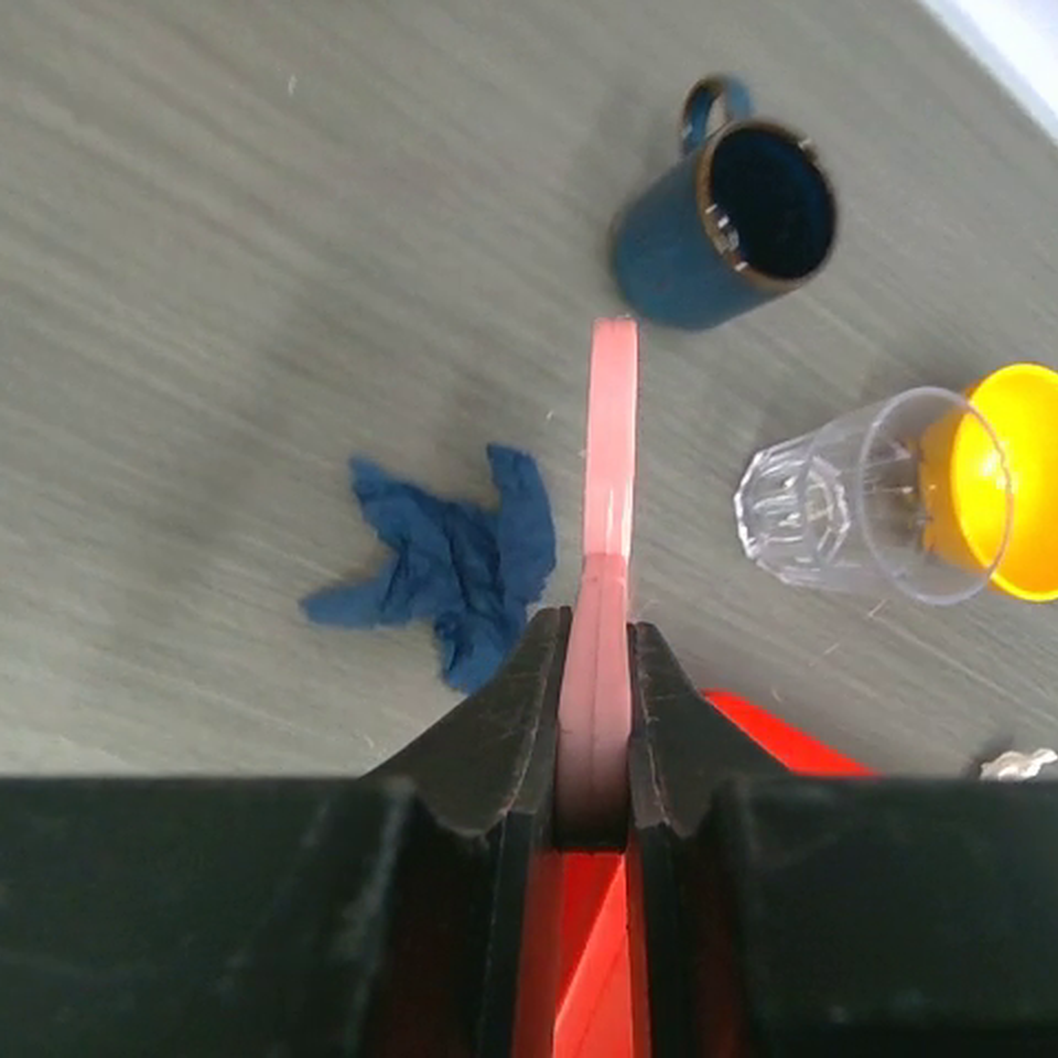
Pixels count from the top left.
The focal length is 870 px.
Tell me how wide the dark blue mug is. Use centimetres. A rough figure will do.
Answer: 7 cm
What depth would a depth sensor at the camera report for the dark blue mug? Use centimetres. A rough figure will do.
Answer: 35 cm
